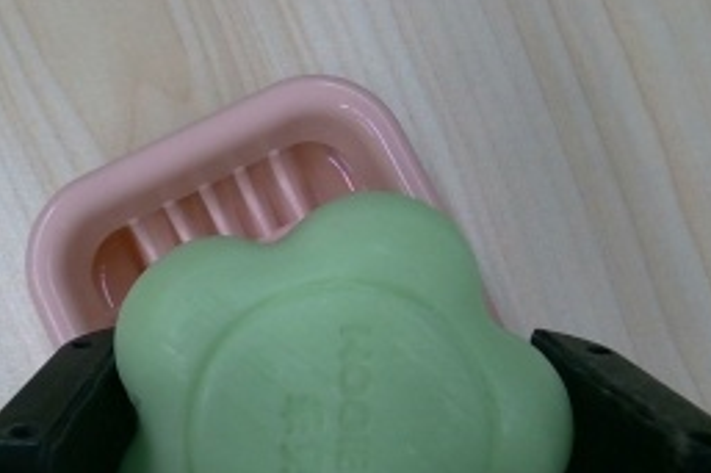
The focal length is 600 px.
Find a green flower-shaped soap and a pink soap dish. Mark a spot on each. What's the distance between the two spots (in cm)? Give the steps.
Green flower-shaped soap: at (355, 438), depth ~ 6.6 cm
Pink soap dish: at (305, 145), depth ~ 13.0 cm
Offset across the image ~ 5.1 cm
Depth offset = 13.0 - 6.6 = 6.4 cm
Total distance = sqrt(offset across the image**2 + depth offset**2) = sqrt(5.1**2 + 6.4**2) = 8.2 cm
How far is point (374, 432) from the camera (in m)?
0.07
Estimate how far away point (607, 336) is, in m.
0.16
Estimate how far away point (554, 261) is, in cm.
15.7
